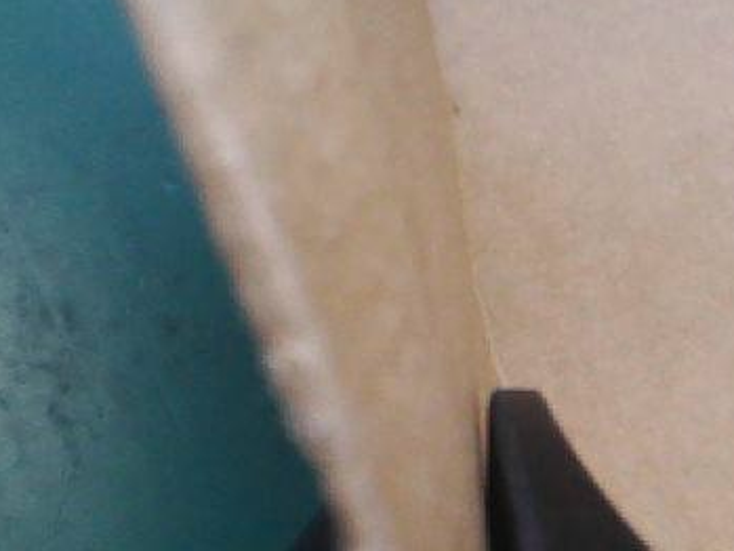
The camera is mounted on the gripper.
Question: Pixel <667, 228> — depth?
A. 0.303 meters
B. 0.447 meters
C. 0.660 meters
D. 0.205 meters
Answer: D

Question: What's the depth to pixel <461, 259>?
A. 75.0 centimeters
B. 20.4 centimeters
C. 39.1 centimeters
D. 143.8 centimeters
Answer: B

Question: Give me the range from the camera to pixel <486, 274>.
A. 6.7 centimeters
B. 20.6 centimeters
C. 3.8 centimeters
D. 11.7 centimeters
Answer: B

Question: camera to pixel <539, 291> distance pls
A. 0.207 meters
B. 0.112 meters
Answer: A

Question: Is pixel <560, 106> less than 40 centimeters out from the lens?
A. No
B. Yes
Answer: B

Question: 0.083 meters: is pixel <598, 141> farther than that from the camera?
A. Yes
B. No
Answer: A

